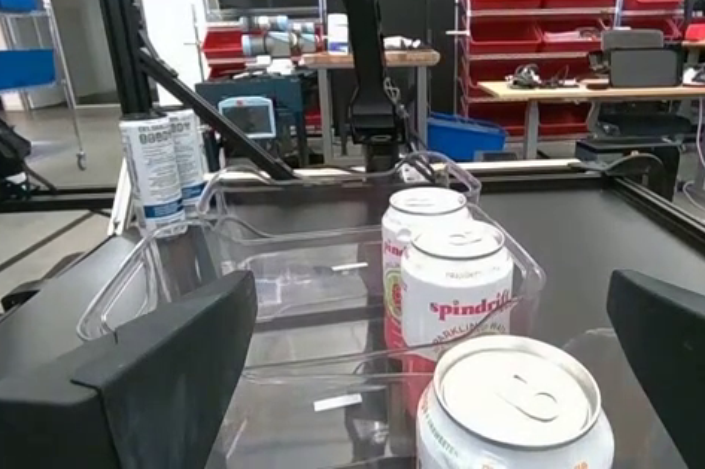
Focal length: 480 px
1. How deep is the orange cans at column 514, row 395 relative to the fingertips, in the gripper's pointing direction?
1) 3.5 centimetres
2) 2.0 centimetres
1
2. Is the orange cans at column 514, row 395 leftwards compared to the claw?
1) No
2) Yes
1
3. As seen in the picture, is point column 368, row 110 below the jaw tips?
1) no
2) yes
1
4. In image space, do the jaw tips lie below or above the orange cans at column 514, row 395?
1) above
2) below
1
